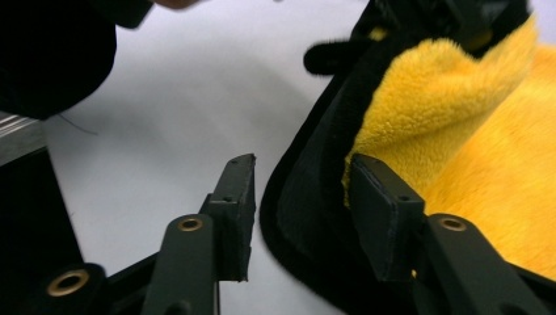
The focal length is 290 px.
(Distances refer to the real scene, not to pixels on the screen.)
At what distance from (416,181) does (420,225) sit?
5.8 cm

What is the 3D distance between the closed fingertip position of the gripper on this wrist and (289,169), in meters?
0.053

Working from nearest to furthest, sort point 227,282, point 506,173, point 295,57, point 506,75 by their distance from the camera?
1. point 506,75
2. point 227,282
3. point 506,173
4. point 295,57

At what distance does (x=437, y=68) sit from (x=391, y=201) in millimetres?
60

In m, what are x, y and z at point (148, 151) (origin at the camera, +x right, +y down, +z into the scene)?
(-0.080, -0.004, 0.177)

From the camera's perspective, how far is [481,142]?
16.4 cm

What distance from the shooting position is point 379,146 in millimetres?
106

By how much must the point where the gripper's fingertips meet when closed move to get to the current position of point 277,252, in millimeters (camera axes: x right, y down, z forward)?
(-9, 40, 25)

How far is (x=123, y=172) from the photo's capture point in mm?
168

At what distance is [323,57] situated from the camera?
0.143 metres

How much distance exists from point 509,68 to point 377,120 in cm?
4.8

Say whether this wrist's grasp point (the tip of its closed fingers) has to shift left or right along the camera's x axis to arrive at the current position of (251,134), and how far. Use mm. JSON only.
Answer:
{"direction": "left", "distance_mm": 26}

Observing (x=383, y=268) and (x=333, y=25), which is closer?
(x=383, y=268)

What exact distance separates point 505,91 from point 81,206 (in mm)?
203

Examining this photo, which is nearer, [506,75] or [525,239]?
[506,75]

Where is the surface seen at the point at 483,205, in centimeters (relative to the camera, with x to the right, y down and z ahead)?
(10.5, 2.5, 14.4)

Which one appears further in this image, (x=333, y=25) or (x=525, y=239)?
(x=333, y=25)

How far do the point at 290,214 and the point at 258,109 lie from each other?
0.079m

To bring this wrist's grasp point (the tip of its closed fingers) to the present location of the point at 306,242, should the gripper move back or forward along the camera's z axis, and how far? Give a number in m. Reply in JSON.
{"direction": "forward", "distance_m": 0.028}

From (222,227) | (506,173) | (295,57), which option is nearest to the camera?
(222,227)

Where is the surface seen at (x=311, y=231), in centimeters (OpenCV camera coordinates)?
(1.7, 3.7, 14.3)

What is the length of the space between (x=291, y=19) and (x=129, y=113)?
0.532 feet

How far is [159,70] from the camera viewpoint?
0.223 metres

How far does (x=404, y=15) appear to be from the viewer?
10.9 cm

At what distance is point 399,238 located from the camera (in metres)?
0.070

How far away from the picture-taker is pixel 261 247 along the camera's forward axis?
140mm

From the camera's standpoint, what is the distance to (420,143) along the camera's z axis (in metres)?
0.112
